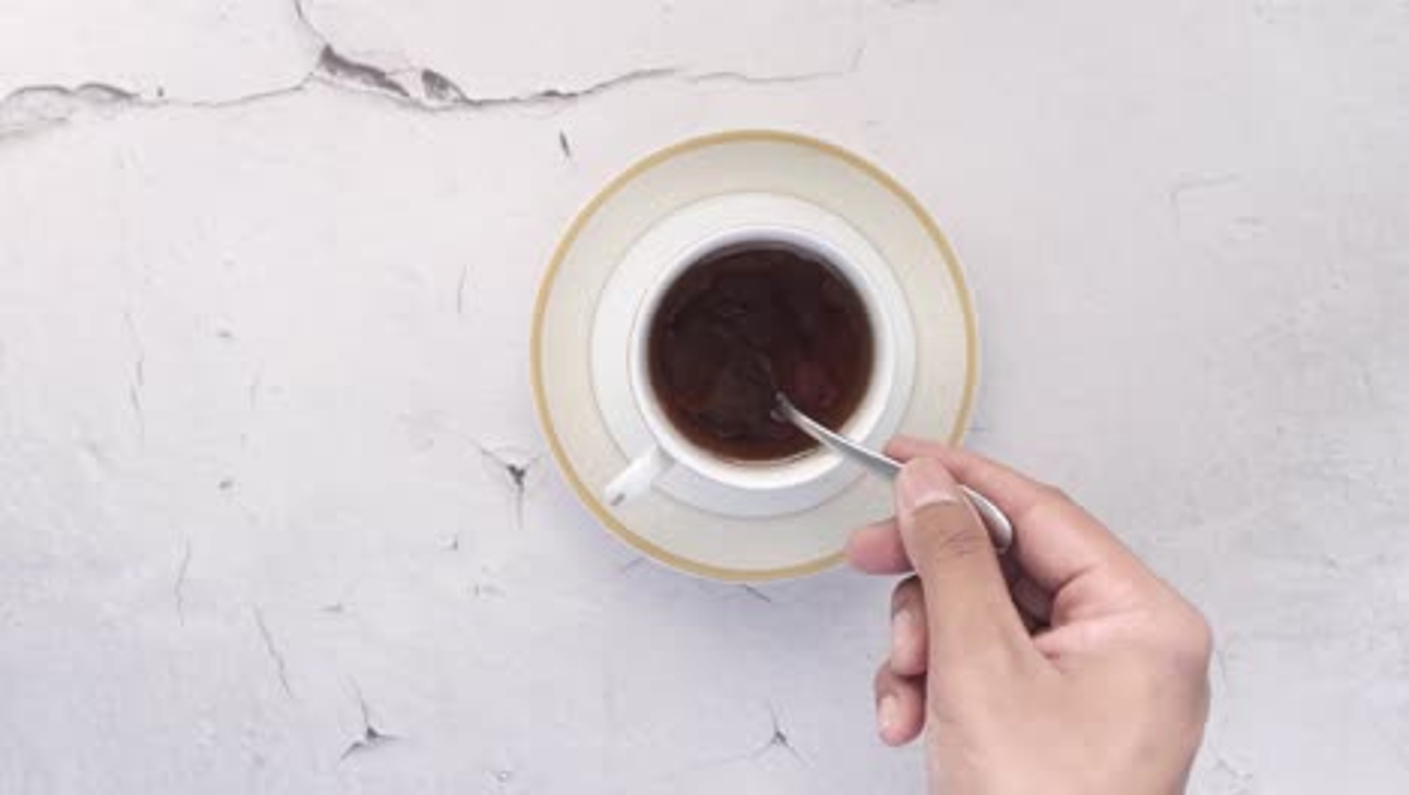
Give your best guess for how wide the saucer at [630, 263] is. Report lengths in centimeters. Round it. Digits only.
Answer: 15
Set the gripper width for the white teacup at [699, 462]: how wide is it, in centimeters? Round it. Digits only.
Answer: 10
